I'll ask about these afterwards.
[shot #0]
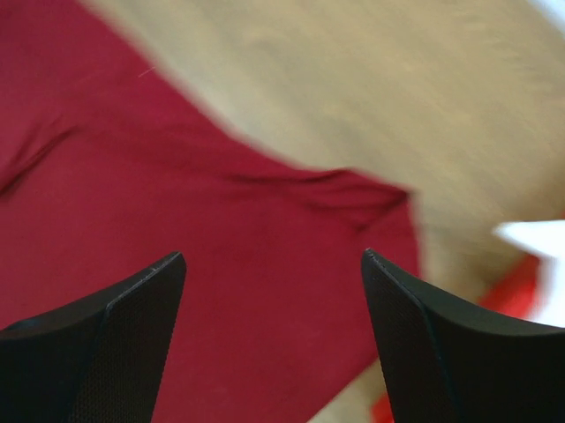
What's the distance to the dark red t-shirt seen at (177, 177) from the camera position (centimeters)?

32.2 centimetres.

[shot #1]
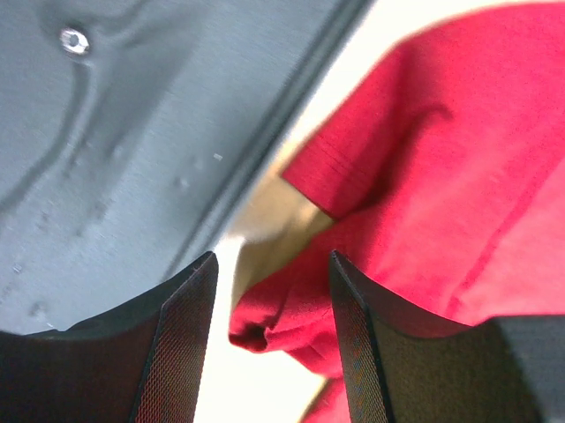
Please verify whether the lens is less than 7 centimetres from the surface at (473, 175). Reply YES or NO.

NO.

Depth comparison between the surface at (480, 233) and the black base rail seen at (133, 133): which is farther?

The surface at (480, 233).

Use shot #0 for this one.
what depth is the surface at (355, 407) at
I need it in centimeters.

29.6 centimetres.

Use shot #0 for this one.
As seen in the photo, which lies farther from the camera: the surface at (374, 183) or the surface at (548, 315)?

The surface at (374, 183).

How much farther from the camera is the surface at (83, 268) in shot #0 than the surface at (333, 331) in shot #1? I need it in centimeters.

12.7 centimetres.

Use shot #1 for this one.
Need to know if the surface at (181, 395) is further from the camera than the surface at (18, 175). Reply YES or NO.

NO.

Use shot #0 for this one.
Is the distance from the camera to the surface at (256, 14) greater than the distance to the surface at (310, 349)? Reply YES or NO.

YES.

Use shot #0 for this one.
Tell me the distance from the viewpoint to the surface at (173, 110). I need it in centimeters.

32.9 centimetres.

